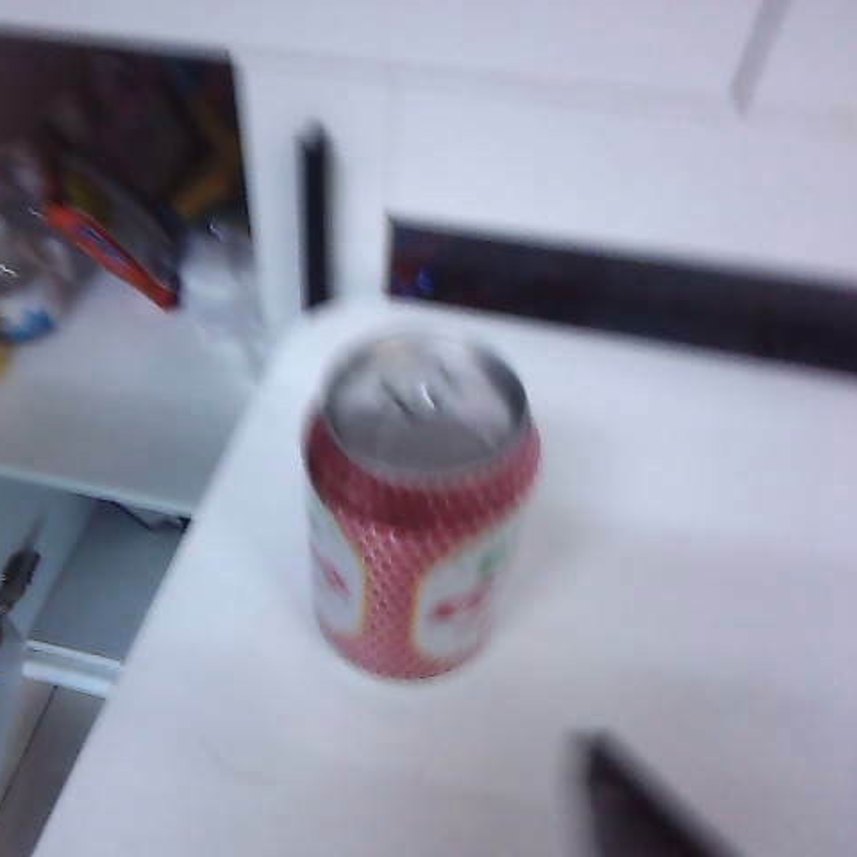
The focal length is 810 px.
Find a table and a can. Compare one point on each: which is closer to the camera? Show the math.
Table: at (713, 607), depth: about 29.8 cm
Can: at (420, 509), depth: about 20.2 cm
Compare the depths: 20.2 < 29.8
Closer to the camera: can
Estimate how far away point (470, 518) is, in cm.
20.3
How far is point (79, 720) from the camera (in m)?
1.091
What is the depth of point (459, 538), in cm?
20.5
